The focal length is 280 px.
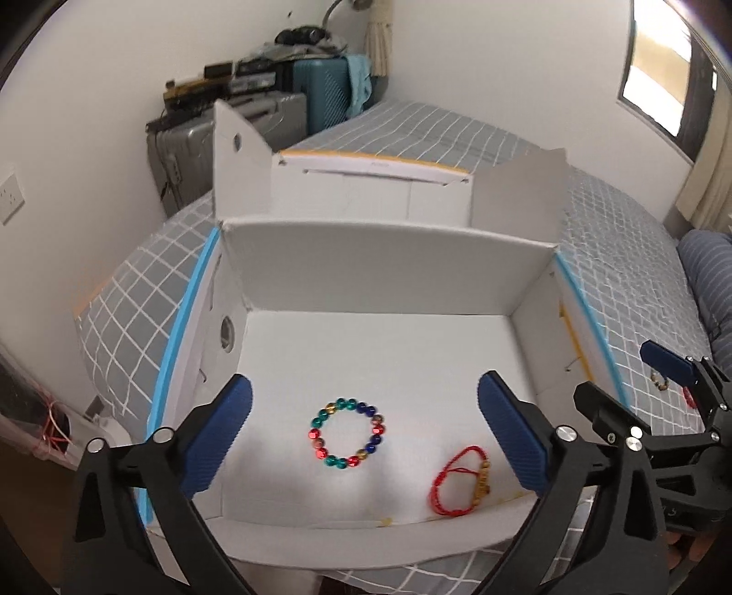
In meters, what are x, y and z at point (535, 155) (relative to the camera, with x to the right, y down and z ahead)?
(0.216, -0.183, 0.271)

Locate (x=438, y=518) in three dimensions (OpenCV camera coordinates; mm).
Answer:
(64, 187, 183)

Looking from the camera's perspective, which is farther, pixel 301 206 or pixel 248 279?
pixel 301 206

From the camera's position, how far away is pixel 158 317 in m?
0.27

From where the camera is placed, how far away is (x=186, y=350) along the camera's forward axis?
0.495 ft

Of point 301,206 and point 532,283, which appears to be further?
point 301,206

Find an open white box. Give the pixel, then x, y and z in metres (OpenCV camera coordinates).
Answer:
(389, 270), at (0.024, -0.029, 0.264)

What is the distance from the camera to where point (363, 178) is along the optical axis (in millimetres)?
420

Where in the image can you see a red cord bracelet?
(484, 479)

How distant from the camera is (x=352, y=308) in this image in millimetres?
306

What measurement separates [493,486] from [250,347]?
0.28 metres

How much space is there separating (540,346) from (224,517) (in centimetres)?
35.9

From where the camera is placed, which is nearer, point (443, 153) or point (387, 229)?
point (387, 229)

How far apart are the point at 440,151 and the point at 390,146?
0.540 ft

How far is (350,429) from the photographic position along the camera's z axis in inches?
9.08

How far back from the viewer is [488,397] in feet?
0.33

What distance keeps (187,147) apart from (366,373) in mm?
587

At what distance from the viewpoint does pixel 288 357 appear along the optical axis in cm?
26.9

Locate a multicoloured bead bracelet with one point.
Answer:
(314, 432)

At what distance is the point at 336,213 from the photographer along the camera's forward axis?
42.9 centimetres
